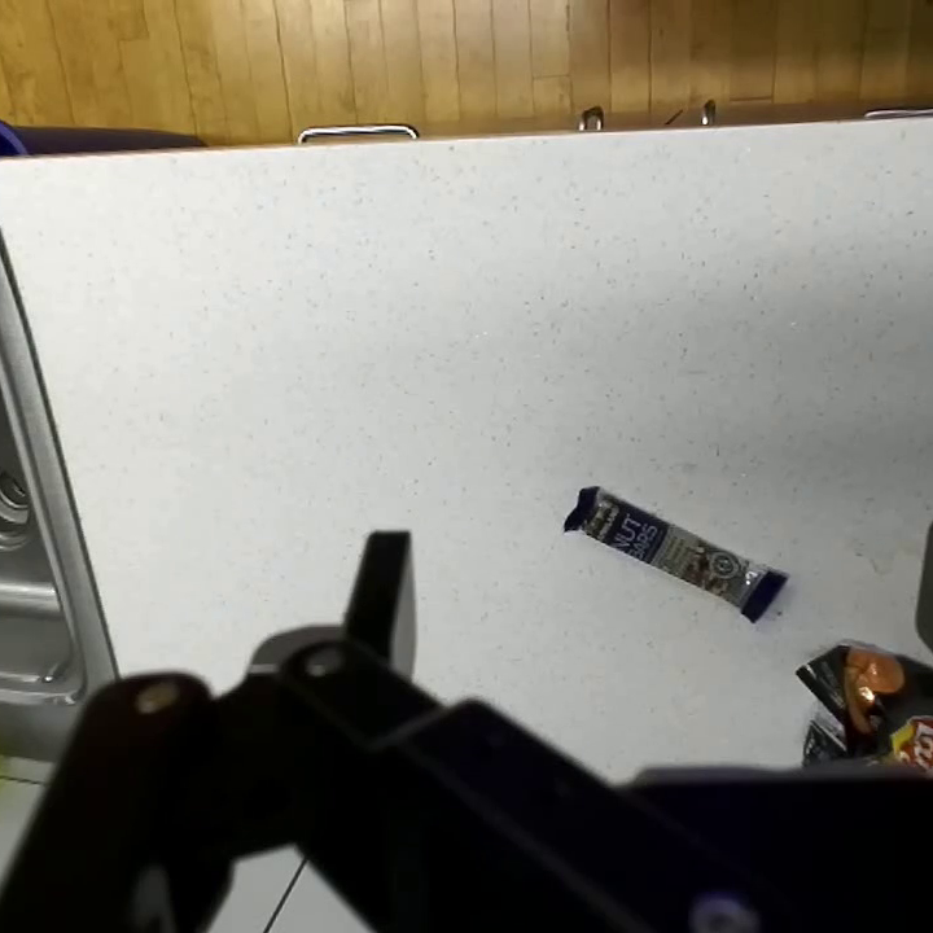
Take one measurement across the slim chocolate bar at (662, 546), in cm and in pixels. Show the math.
Physical size: about 16.5 cm
Endpoints: (576, 504), (774, 601)
Size in pixels = sqrt((774 - 576)^2 + (601 - 504)^2) = 220 px
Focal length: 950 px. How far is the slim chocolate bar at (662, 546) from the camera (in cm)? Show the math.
Distance from the camera = focal length * physical size / size in pixels = 950 * 16.5 / 220 = 71.2 cm
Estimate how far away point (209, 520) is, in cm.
82.2
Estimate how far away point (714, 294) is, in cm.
63.8
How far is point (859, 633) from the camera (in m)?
0.709
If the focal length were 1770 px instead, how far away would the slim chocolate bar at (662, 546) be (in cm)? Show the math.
Distance from the camera = focal length * physical size / size in pixels = 1770 * 16.5 / 220 = 132.8 cm
